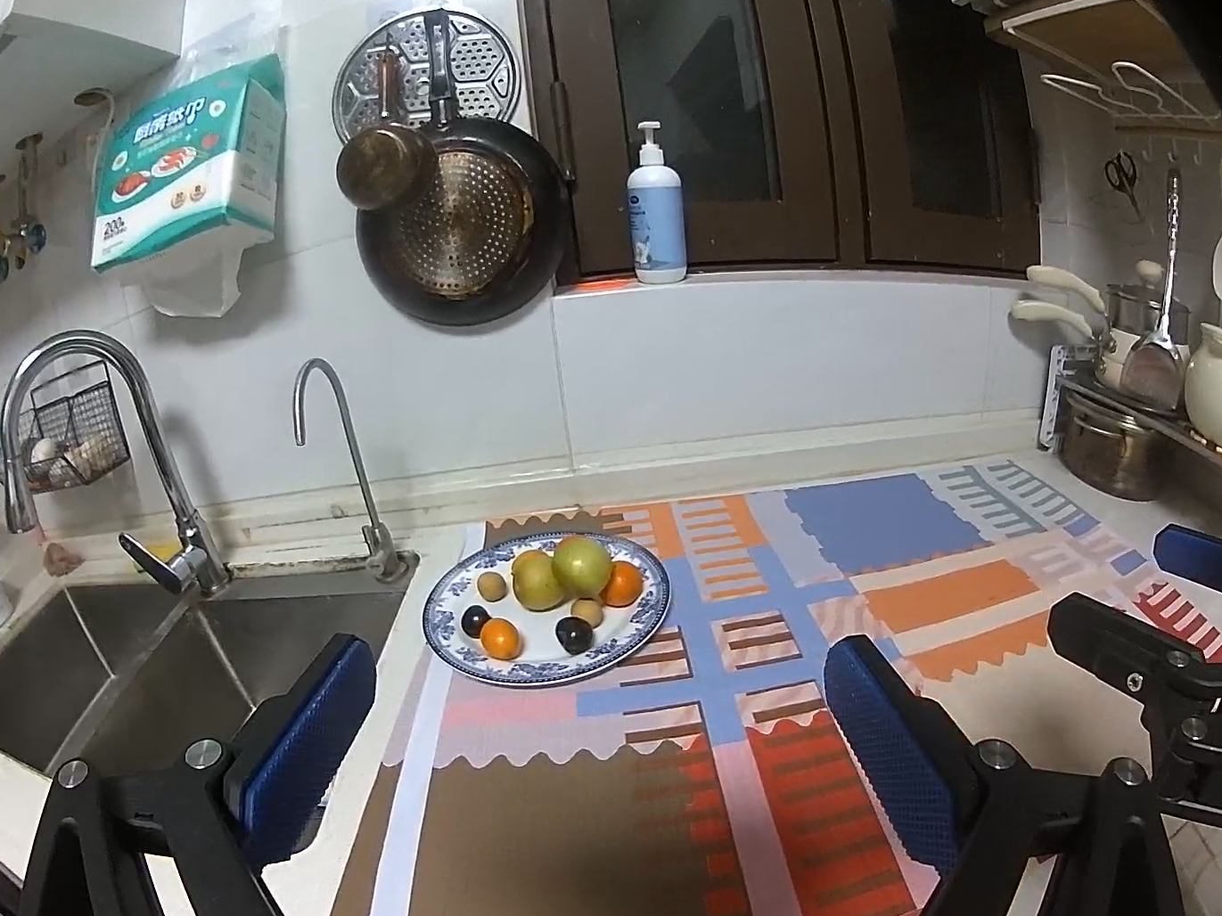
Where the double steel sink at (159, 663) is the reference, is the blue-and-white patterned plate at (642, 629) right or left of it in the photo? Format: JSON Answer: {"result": "right"}
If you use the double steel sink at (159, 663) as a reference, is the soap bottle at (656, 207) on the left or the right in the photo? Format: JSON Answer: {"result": "right"}
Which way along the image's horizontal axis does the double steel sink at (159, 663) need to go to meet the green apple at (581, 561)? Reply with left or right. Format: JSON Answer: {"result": "right"}
